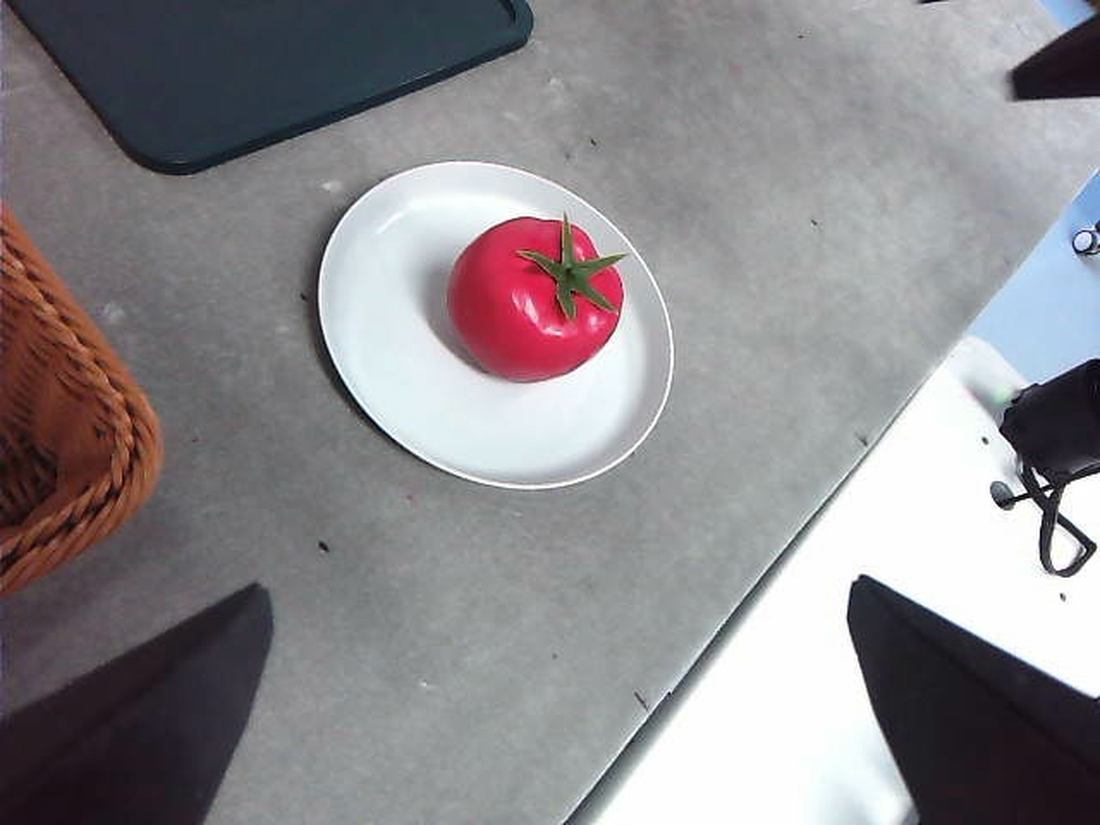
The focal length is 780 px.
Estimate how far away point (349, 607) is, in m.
0.330
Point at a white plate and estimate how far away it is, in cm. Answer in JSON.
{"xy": [490, 430], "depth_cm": 38.4}
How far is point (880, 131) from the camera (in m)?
0.618
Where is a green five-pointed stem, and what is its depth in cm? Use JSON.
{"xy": [571, 274], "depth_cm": 36.6}
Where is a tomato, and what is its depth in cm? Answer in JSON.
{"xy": [533, 293], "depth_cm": 35.9}
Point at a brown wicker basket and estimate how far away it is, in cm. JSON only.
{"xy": [81, 447], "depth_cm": 27.9}
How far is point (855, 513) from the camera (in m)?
0.455
